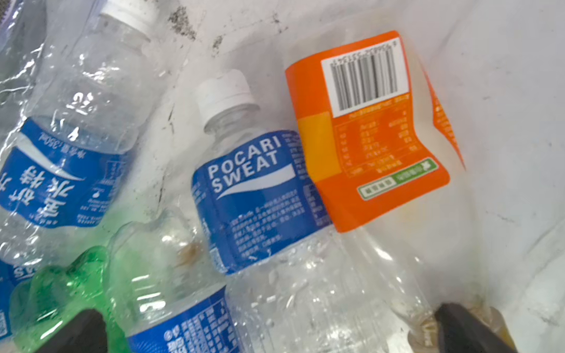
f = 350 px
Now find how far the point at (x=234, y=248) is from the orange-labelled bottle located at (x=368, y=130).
roughly 77 mm
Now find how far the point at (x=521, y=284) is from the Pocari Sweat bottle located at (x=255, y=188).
roughly 137 mm
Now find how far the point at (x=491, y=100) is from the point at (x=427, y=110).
roughly 44 mm
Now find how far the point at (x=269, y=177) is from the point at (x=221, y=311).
roughly 72 mm
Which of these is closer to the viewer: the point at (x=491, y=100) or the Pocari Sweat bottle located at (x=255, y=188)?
the Pocari Sweat bottle located at (x=255, y=188)
